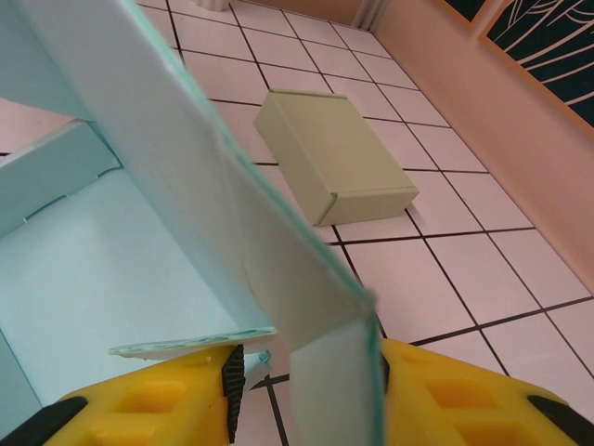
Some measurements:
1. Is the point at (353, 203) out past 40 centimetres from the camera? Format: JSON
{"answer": false}
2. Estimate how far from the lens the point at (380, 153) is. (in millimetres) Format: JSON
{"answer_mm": 369}
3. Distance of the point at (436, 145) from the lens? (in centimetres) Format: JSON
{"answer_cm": 51.7}
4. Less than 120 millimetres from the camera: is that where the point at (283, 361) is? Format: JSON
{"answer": false}
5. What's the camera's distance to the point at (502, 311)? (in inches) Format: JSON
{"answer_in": 13.5}
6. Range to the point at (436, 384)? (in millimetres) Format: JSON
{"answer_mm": 69}
